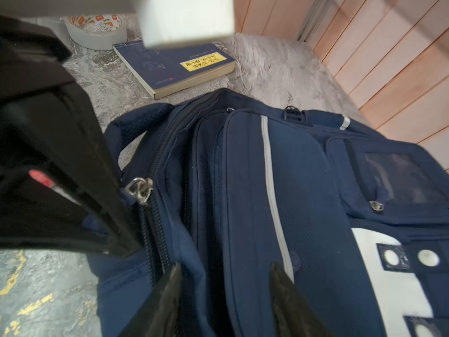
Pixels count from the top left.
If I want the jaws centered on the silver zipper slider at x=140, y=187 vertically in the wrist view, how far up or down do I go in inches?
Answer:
1.2 inches up
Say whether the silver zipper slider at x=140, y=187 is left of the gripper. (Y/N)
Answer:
Y
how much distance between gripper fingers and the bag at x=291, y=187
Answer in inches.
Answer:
5.0 inches
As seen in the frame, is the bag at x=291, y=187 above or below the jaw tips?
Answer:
above
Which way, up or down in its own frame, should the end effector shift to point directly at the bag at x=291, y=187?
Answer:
down
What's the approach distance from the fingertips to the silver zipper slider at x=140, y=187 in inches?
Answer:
1.0 inches
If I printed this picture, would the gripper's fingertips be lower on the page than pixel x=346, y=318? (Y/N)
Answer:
N
